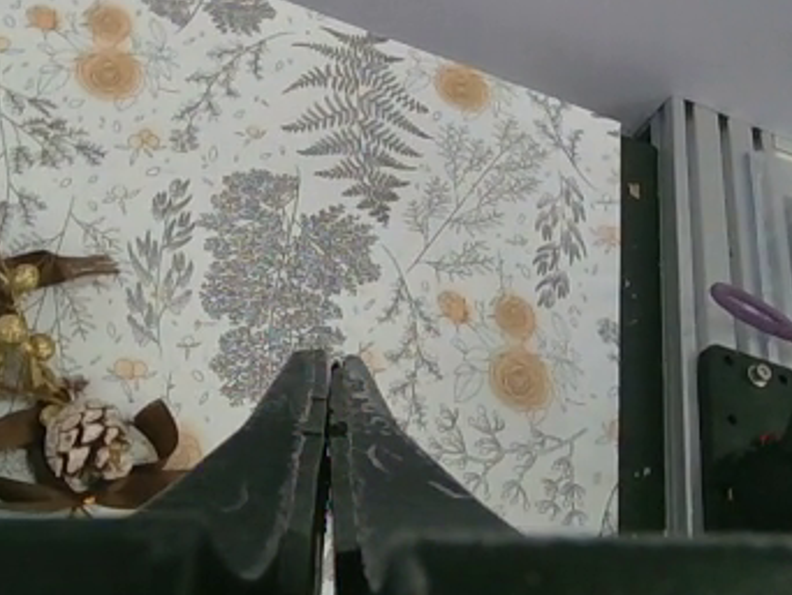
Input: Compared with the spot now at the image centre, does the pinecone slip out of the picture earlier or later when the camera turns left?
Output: later
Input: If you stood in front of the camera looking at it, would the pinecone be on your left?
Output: no
